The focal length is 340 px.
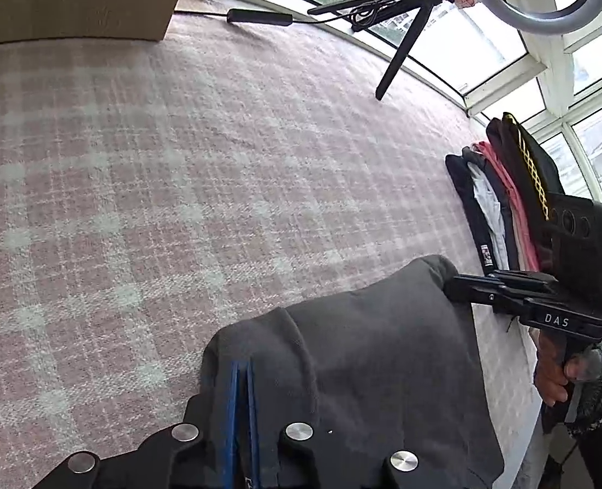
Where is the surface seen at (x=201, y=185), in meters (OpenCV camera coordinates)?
(-0.054, -0.034, 0.180)

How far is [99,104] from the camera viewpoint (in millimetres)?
155

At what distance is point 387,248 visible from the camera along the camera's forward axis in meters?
0.28

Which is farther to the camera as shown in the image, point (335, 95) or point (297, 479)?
point (335, 95)

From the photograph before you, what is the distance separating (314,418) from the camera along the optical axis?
141mm

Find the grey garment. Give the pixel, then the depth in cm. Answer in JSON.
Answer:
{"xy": [375, 344], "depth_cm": 18.4}

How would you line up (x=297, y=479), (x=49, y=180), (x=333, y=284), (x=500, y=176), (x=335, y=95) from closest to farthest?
(x=297, y=479) < (x=49, y=180) < (x=333, y=284) < (x=335, y=95) < (x=500, y=176)

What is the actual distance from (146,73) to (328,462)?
230mm

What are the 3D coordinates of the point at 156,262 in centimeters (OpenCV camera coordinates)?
(-6.7, 0.8, 14.6)

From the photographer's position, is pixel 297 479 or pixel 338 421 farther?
pixel 338 421

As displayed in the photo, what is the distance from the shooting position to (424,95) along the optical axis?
589 millimetres

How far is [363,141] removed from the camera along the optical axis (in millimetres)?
325

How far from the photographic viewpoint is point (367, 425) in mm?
169

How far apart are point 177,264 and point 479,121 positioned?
3.446 feet

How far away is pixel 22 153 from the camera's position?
117 mm

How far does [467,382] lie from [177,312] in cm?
22.8

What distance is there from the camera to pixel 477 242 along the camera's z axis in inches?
17.37

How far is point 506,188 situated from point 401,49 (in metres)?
0.25
